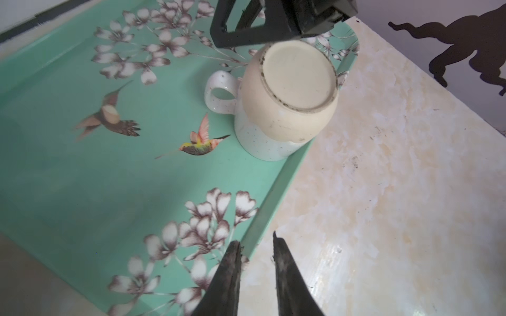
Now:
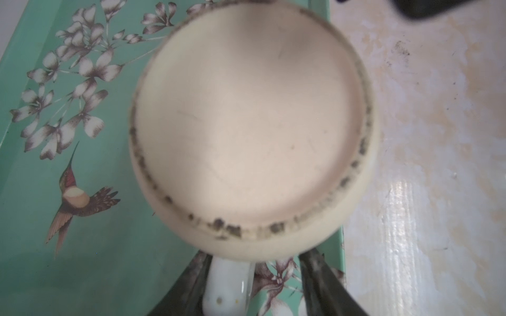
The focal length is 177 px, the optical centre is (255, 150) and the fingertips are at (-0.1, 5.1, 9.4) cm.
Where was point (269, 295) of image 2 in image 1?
[198, 251]
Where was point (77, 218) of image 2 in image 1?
[103, 127]
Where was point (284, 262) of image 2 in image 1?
[219, 237]
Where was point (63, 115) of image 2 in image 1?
[132, 56]
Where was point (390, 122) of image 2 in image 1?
[325, 197]
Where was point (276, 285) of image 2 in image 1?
[206, 248]
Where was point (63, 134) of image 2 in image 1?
[125, 68]
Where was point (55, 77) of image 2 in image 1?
[141, 27]
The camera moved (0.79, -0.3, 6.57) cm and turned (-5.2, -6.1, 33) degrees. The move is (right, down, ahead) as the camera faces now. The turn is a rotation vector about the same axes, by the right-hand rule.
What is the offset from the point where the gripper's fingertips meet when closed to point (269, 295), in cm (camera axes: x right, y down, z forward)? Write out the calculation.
Match in image 1: (198, 251)
Lens distortion: small
With the camera's turn undone = (198, 251) rotated by (5.2, 6.1, -33) degrees = (275, 239)
Disparity in y = 239 - 295 = -56 px
Pixels from centre = 239 - 150 = 89 px
Depth = (focal length · move down - pixels from centre · move ahead) / disparity = (177 · (-0.3) - 89 · 6.57) / (-56) = (-53.1 - 584.73) / (-56) = -637.83 / (-56) = 11.4 cm
Right of the camera ≈ 0.9 cm
Down from the camera ≈ 8.8 cm
Offset = (right, down, depth) - fingertips = (0.9, 8.8, 11.4) - (-0.1, 5.1, 9.4) = (1.0, 3.7, 2.0) cm
Between the fingers? no
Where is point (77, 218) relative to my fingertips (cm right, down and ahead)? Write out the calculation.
Match in image 1: (103, 127)
Lens distortion: small
With the camera's turn undone = (103, 127) rotated by (5.2, 6.1, -33) degrees = (140, 189)
Disparity in x = 140 - 77 = 63 px
Pixels from centre = 140 - 255 = -115 px
Depth = (focal length · move right - pixels from centre · move ahead) / disparity = (177 · 0.79 - (-115) · 6.57) / 63 = (139.83 - (-755.55)) / 63 = 895.38 / 63 = 14.2 cm
Right of the camera ≈ -14.4 cm
Down from the camera ≈ 5.1 cm
Offset = (right, down, depth) - fingertips = (-14.4, 5.1, 14.2) - (-0.1, 5.1, 9.4) = (-14.3, 0.0, 4.8) cm
Between the fingers? no
